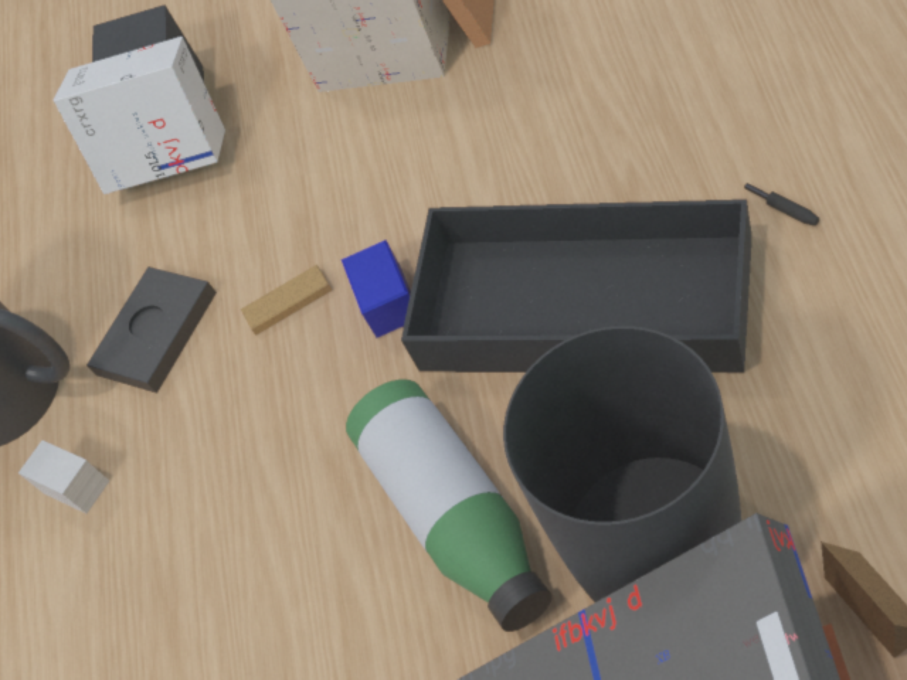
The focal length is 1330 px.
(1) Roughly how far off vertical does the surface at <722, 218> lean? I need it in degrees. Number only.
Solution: 0
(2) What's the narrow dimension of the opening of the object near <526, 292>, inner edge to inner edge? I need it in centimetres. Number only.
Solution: 8.7
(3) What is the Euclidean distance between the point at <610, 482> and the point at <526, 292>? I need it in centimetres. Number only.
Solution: 14.1
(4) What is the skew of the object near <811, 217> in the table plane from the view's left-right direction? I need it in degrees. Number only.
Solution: 43
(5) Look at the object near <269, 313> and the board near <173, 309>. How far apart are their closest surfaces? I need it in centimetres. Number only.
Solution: 2.8
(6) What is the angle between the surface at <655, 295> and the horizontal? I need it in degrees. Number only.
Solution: 0
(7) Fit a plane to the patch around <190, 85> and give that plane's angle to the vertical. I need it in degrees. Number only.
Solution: 0
